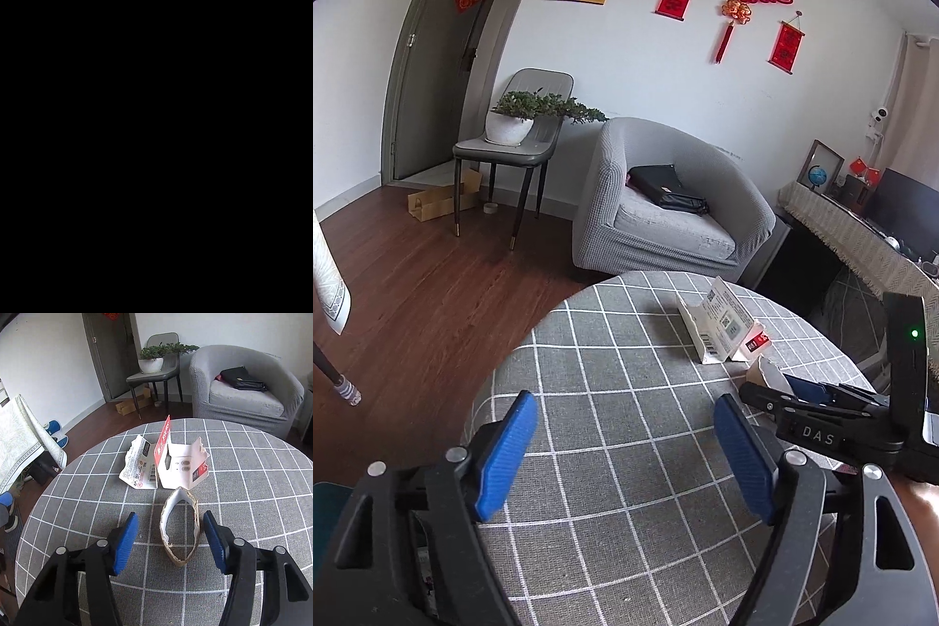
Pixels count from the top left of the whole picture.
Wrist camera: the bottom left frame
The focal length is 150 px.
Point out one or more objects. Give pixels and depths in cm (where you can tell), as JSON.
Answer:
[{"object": "squashed cardboard ring", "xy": [183, 530]}, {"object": "torn white carton", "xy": [166, 467]}, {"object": "grey armchair", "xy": [243, 392], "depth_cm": 69.6}, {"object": "potted plant", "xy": [156, 359], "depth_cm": 98.1}, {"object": "round table", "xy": [279, 481], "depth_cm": 12.7}]

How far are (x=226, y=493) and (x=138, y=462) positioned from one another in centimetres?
10.5

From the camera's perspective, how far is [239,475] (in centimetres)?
14.6

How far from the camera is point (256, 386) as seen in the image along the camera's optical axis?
0.70 meters

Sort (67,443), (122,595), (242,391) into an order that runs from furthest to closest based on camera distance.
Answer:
(67,443)
(242,391)
(122,595)

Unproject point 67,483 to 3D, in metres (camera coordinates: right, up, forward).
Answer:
(-0.134, -0.020, 0.190)

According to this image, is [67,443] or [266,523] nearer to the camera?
[266,523]

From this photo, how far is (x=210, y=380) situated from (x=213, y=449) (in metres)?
0.95

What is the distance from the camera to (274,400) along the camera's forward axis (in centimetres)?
60.9

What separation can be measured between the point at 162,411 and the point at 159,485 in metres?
1.42

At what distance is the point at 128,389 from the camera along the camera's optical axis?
7.610 feet

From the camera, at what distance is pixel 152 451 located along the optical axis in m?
0.20

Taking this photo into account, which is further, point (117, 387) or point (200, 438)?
point (117, 387)

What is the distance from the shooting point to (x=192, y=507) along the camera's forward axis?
0.13m

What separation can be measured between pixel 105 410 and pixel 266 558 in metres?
2.12

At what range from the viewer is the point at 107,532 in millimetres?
130

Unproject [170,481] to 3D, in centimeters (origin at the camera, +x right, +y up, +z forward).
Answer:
(1.4, -1.3, 15.2)

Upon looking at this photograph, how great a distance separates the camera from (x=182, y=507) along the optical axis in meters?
0.14
